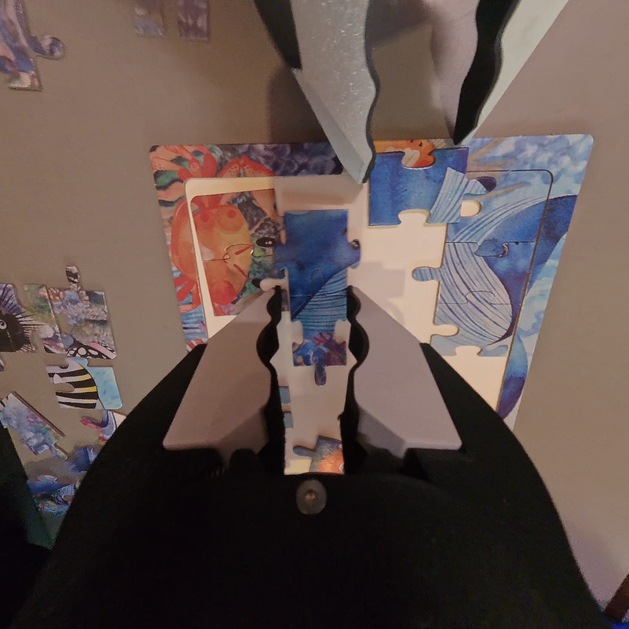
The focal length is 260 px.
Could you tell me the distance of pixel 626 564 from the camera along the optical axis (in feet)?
0.71

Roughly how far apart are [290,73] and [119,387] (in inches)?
8.42

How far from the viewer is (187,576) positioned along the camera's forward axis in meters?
0.04

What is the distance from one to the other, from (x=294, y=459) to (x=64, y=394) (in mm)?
171

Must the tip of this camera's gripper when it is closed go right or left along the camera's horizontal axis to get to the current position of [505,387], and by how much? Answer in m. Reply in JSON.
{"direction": "right", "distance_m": 0.122}

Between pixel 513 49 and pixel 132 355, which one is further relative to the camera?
pixel 132 355

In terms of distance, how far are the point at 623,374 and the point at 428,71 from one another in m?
0.21

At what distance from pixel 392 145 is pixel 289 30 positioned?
79 millimetres

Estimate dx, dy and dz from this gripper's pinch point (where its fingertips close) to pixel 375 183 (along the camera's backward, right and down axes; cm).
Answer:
(1.6, 3.1, -5.3)

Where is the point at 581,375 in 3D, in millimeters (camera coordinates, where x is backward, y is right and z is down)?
(-165, 167, 38)

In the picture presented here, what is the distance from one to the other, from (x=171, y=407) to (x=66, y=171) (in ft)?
0.51

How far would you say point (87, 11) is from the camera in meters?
0.12

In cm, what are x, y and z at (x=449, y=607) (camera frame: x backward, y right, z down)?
(-3.8, 1.9, 4.2)

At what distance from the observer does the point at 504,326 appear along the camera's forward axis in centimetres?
15.7

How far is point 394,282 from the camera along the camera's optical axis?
15.3 centimetres

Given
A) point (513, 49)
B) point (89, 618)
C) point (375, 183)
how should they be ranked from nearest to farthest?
point (89, 618)
point (513, 49)
point (375, 183)

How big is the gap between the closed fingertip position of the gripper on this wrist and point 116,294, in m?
0.12

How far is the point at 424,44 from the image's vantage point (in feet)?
0.39

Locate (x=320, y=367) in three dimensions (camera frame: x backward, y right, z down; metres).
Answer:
(-0.172, 0.004, 0.035)

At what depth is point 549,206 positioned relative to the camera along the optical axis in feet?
0.45

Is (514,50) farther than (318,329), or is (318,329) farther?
(318,329)

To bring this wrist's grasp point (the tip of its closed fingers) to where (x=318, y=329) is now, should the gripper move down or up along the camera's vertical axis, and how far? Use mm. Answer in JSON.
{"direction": "down", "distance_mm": 24}

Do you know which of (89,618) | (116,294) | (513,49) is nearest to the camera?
(89,618)

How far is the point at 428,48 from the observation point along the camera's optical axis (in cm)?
11.8

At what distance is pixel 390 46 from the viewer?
118 millimetres

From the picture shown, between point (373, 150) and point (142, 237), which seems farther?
point (142, 237)

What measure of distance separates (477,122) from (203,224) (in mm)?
136
